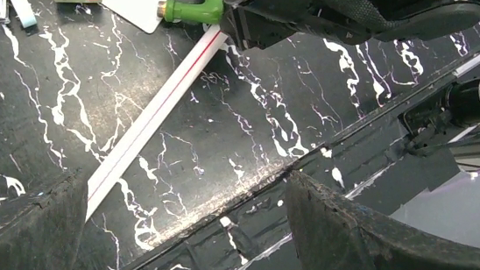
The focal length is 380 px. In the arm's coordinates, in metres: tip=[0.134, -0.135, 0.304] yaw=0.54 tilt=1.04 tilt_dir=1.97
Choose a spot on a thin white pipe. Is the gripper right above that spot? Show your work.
Thin white pipe: pixel (114, 166)
Where the gripper would land: (127, 184)
Gap right in the image: about -0.016 m
Gap up in the image: about 0.020 m
Image right, in the arm's axes = (cos(yaw), sin(yaw)) = (cos(0.54), sin(0.54)) = (0.858, 0.514)
Image up, in the arm's axes = (-sin(yaw), cos(yaw)) = (-0.514, 0.858)
Move = gap right * image right + gap up * image up = -0.016 * (0.858, 0.514) + 0.020 * (-0.514, 0.858) = (-0.024, 0.009) m
Goal = tip + move = (0.134, -0.135) + (-0.024, 0.009) = (0.110, -0.126) m
Length of the move = sqrt((-0.024)^2 + 0.009^2) = 0.026 m
Lined up (within 0.02 m)? 0.026 >= 0.02, so no
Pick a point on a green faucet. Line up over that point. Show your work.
Green faucet: pixel (175, 10)
Where the gripper would land: (127, 184)
Gap right in the image: about 0.050 m
Gap up in the image: about 0.203 m
Image right, in the arm's axes = (cos(yaw), sin(yaw)) = (cos(0.54), sin(0.54)) = (0.858, 0.514)
Image up, in the arm's axes = (-sin(yaw), cos(yaw)) = (-0.514, 0.858)
Move = gap right * image right + gap up * image up = 0.050 * (0.858, 0.514) + 0.203 * (-0.514, 0.858) = (-0.061, 0.200) m
Goal = tip + move = (0.134, -0.135) + (-0.061, 0.200) = (0.073, 0.065) m
Length of the move = sqrt((-0.061)^2 + 0.200^2) = 0.209 m
Lined up before moving (within 0.02 m)? 0.209 >= 0.02, so no
